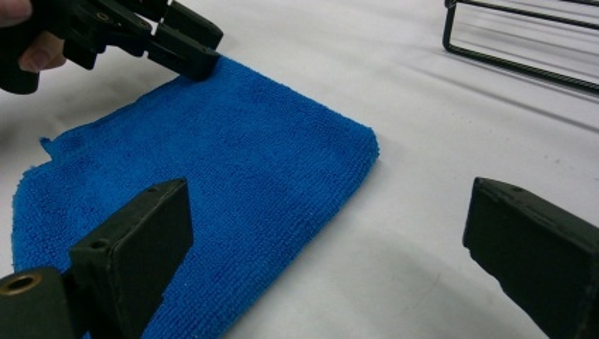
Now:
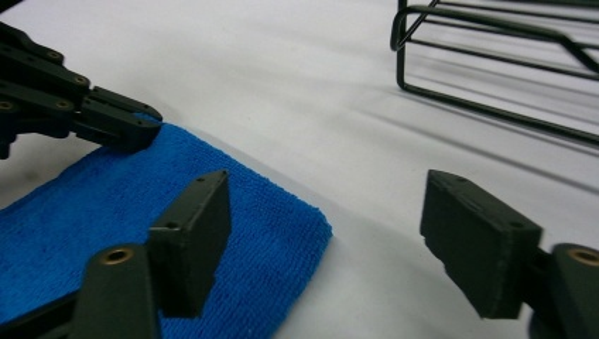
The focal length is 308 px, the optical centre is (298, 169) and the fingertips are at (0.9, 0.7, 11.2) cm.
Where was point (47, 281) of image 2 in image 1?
[135, 175]
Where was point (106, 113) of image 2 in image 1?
[177, 37]
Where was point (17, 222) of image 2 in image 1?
[103, 134]
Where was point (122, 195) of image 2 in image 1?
[195, 118]
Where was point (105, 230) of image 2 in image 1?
[181, 142]
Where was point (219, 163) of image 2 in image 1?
[283, 93]
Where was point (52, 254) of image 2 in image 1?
[136, 158]
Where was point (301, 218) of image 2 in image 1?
[356, 135]
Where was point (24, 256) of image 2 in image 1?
[112, 158]
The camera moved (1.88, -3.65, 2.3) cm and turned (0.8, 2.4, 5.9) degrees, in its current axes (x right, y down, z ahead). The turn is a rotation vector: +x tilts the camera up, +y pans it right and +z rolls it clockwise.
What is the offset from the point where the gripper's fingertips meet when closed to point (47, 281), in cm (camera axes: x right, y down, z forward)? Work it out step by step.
In image 1: (135, 175)
Lens distortion: small
With the camera's turn undone = (135, 175) rotated by (-0.8, -2.4, -5.9) degrees = (120, 197)
Shift in y = 197 - 281 = -84 px
Pixels from centre = 197 - 169 = 28 px
Depth = (focal length * move down - pixels from centre * move ahead) / shift = (308 * (-3.65) - 28 * 2.3) / (-84) = (-1124.2 - 64.4) / (-84) = -1188.6 / (-84) = 14.1 cm
Right of the camera: about -11.7 cm
Down from the camera: about 5.2 cm
Offset = (right, down, depth) - fingertips = (-11.7, 5.2, 14.1) - (0.9, 0.7, 11.2) = (-12.6, 4.5, 2.9) cm
If I closed now, would that point be between the fingertips? no
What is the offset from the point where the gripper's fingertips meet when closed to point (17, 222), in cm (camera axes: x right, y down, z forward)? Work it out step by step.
In image 1: (103, 134)
Lens distortion: small
With the camera's turn undone = (103, 134) rotated by (-0.8, -2.4, -5.9) degrees = (82, 159)
Shift in x = 82 - 17 = 65 px
Pixels from centre = 82 - 298 = -216 px
Depth = (focal length * move right - pixels from centre * move ahead) / shift = (308 * 1.88 - (-216) * 2.3) / 65 = (579.04 - (-496.8)) / 65 = 1075.84 / 65 = 16.6 cm
Right of the camera: about -15.3 cm
Down from the camera: about 2.9 cm
Offset = (right, down, depth) - fingertips = (-15.3, 2.9, 16.6) - (0.9, 0.7, 11.2) = (-16.2, 2.2, 5.4) cm
If I closed now, would that point be between the fingertips? no
